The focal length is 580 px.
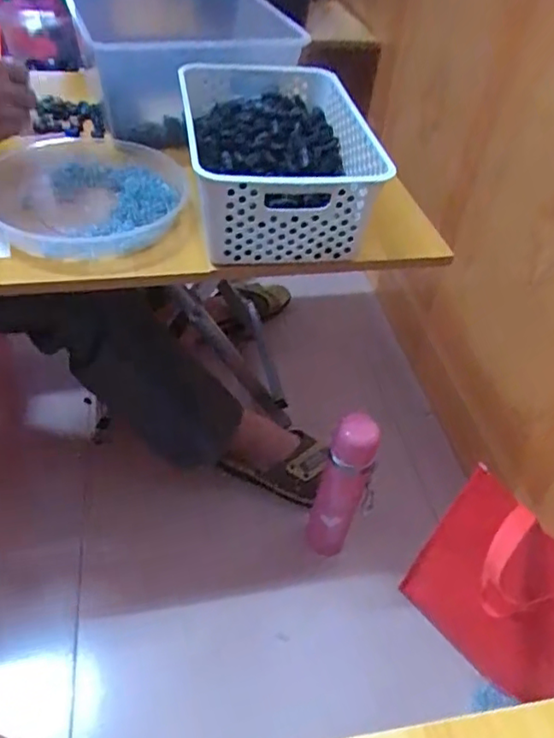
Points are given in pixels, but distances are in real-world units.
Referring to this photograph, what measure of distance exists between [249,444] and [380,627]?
0.357 metres

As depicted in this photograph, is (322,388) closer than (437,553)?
No

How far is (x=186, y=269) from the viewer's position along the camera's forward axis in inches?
24.82

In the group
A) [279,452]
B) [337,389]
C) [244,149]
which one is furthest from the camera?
[337,389]

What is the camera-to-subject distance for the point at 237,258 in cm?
62.5

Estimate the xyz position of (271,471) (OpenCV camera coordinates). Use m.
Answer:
(-0.010, 0.179, 1.004)

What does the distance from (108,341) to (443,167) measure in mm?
701

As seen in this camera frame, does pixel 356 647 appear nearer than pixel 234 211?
No

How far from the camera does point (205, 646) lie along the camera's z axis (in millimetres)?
872

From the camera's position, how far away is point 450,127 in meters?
1.024

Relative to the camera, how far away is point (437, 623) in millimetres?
875

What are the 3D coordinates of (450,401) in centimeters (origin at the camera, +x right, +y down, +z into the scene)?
(39.9, 7.4, 133.0)

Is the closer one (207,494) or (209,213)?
(209,213)

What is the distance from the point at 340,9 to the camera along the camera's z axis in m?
1.327

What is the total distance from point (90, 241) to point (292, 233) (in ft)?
0.711

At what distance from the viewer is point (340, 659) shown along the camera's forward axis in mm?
863

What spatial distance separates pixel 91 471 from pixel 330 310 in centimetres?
62.4

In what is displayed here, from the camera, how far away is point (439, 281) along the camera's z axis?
1136mm

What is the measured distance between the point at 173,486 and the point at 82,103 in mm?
646

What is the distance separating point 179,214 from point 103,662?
662mm

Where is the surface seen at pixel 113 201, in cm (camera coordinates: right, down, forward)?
(-20.1, -20.7, 71.3)

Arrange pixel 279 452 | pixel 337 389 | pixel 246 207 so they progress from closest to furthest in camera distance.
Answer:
1. pixel 246 207
2. pixel 279 452
3. pixel 337 389

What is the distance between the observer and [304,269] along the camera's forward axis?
25.93 inches
